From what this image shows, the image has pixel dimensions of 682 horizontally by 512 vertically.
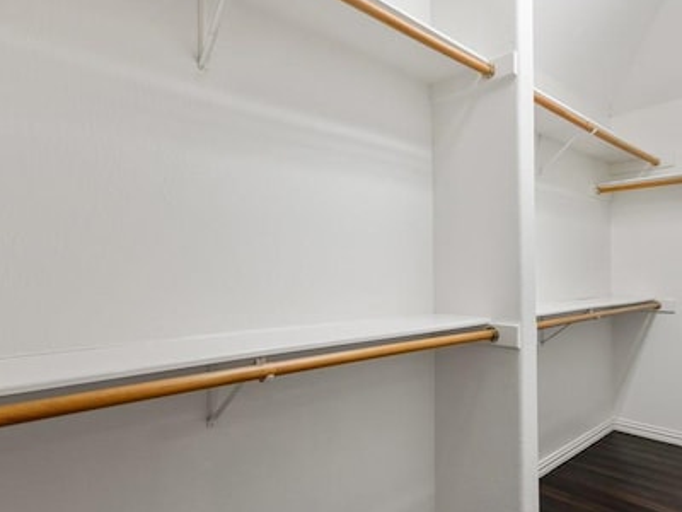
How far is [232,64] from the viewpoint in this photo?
1208mm

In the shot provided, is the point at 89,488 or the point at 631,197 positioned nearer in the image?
the point at 89,488

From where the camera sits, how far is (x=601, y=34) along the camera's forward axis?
7.29 feet

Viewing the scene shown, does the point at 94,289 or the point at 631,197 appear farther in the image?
the point at 631,197

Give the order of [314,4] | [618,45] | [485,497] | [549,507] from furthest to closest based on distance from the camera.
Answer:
[618,45]
[549,507]
[485,497]
[314,4]

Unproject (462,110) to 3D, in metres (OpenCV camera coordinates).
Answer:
(0.45, -0.53, 1.57)

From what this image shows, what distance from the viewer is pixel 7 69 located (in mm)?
926

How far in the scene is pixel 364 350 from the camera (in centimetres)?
105

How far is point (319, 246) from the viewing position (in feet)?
4.45

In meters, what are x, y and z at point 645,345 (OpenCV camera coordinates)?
(1.94, 0.57, 2.59)

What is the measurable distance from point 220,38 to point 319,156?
41 centimetres

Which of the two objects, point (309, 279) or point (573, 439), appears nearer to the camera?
point (309, 279)

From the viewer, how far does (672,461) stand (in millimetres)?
2219

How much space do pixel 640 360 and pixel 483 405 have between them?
182cm

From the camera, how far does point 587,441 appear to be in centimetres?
246

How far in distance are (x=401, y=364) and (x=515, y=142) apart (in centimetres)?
86

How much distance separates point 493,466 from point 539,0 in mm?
1928

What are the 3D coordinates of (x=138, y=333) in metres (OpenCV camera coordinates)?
(-0.47, 0.18, 1.04)

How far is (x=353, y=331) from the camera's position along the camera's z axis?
115cm

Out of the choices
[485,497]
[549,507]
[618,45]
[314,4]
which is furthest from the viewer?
[618,45]

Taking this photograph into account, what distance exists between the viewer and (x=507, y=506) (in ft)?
4.55

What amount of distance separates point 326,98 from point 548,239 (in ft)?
5.04

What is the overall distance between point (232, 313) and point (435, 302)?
80cm
